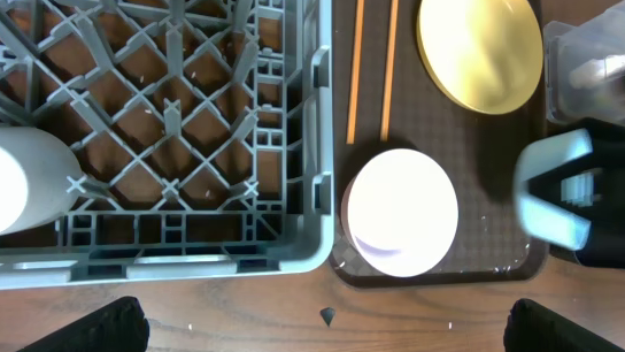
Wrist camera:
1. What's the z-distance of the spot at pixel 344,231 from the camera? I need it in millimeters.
Somewhere near 374 millimeters.
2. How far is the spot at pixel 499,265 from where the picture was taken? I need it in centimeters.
Looks like 43.7 centimeters.
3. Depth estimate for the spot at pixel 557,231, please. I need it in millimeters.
308 millimeters from the camera.
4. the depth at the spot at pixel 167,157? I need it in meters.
It's roughly 0.323 meters from the lens.
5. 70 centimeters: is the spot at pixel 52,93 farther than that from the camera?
No.
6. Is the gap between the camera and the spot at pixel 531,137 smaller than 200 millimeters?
No.
